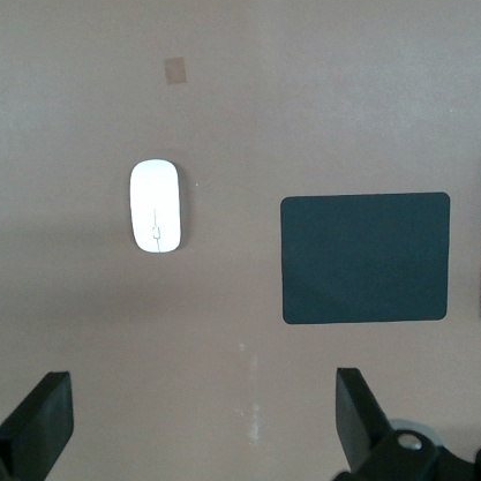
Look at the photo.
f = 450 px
the white mouse separation from fingertips (inches): 15.4
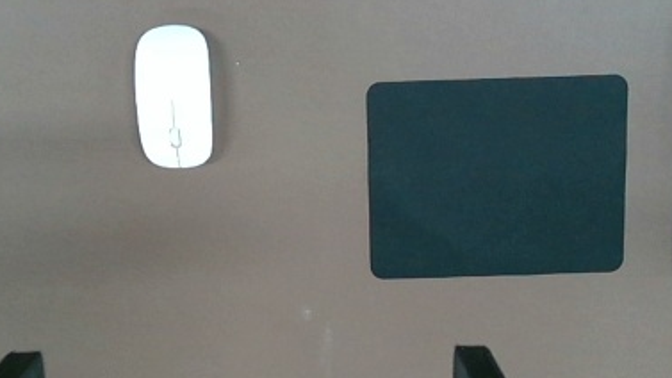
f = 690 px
the white mouse separation from fingertips (inches): 15.4
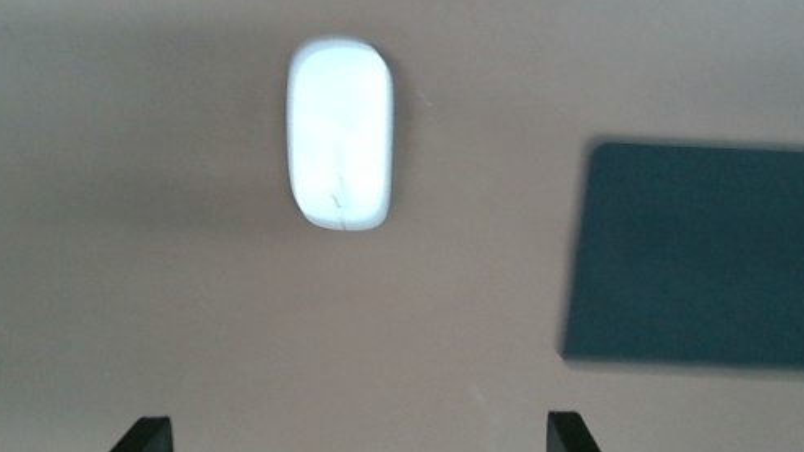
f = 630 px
the white mouse separation from fingertips (inches): 9.4
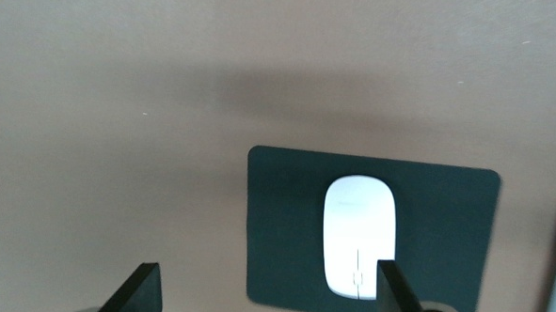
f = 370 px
the white mouse separation from fingertips (inches): 5.7
